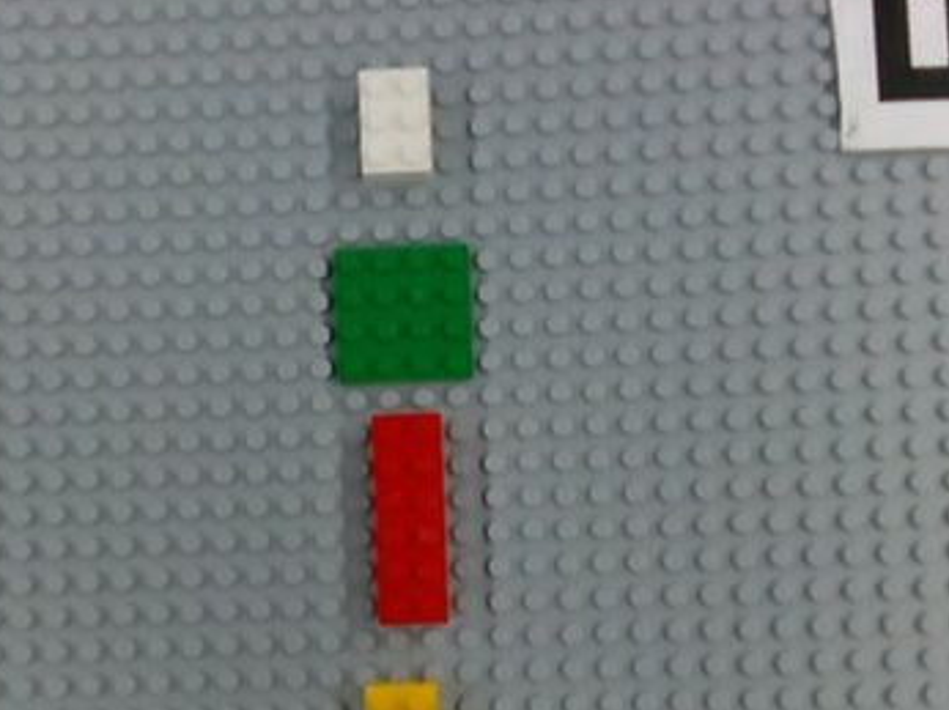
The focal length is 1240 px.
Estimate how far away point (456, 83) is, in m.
0.29
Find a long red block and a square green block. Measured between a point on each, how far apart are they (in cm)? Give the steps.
Long red block: pixel (410, 519), depth ~ 27.7 cm
Square green block: pixel (404, 316), depth ~ 28.6 cm
Gap in the image plane ~ 4.6 cm
Depth gap = 28.6 - 27.7 = 0.9 cm
Distance = sqrt(gap in the image plane**2 + depth gap**2) = sqrt(4.6**2 + 0.9**2) = 4.7 cm
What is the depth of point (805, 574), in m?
0.28
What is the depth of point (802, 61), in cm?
28.8
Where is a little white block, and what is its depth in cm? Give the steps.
Position in the image: (396, 121)
Edges: (392, 70), (397, 177)
Size in pixels = sqrt((397 - 392)**2 + (177 - 70)**2) = 107 px
Physical size ~ 2.4 cm
Distance from the camera = focal length * physical size / size in pixels = 1240 * 2.4 / 107 = 27.8 cm
